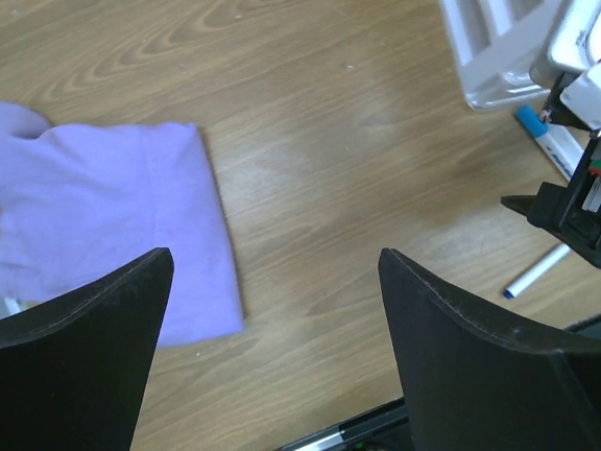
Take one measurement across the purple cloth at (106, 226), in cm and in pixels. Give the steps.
Actual size ~ 20.9 cm
Endpoints: (0, 214), (229, 241)
Apparent size = sqrt((229 - 0)**2 + (241 - 214)**2) = 231 px
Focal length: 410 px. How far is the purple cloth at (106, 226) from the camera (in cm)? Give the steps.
Distance from the camera = focal length * actual size / apparent size = 410 * 20.9 / 231 = 37.1 cm
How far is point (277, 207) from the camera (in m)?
0.377
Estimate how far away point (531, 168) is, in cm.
37.5
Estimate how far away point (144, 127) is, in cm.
34.3
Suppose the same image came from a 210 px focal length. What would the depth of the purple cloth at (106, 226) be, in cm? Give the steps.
Distance from the camera = focal length * actual size / apparent size = 210 * 20.9 / 231 = 19.0 cm
